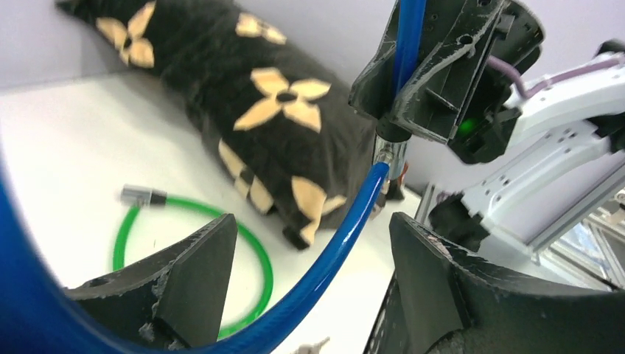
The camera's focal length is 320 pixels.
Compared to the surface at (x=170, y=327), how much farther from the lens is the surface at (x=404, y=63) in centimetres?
9.5 cm
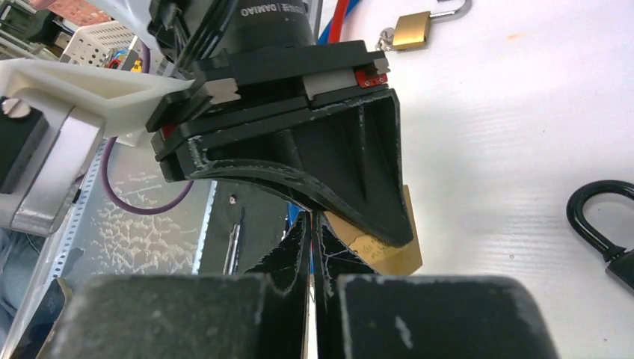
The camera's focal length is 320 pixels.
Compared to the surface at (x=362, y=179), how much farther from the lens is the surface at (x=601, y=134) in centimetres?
5.8 cm
